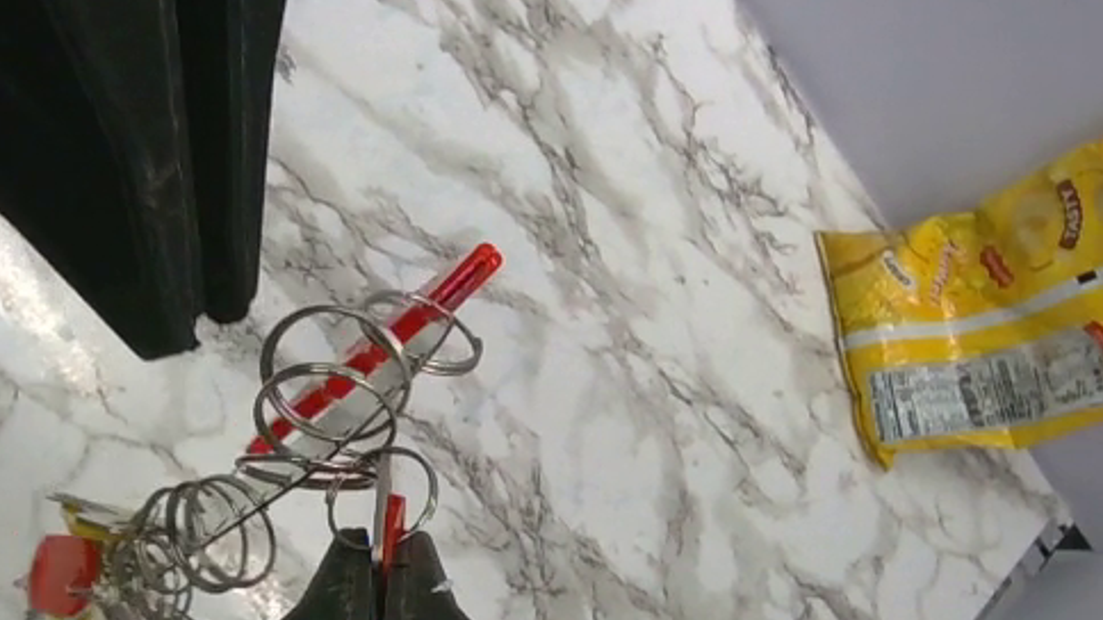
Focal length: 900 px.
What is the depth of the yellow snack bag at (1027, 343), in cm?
59.1
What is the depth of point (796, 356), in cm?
60.4
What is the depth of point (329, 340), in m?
0.488
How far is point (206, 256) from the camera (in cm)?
13.4
